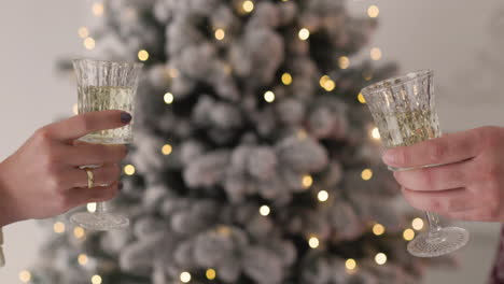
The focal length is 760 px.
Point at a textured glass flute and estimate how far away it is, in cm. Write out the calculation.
Pixel: (409, 128)
Opposite edges: (396, 79), (439, 255)
Size in the image = √((439 - 396)² + (255 - 79)²) = 181 px
True size ≈ 17.4 cm
Depth = focal length · true size / size in the image = 760 · 17.4 / 181 = 73.1 cm
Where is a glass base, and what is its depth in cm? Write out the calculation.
Pixel: (438, 242)
Opposite edges: (408, 250), (467, 236)
Size in the image = √((467 - 408)² + (250 - 236)²) = 61 px
True size ≈ 6.0 cm
Depth = focal length · true size / size in the image = 760 · 6.0 / 61 = 74.8 cm
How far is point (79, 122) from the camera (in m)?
0.727
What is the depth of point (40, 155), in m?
0.725
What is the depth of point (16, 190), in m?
0.737
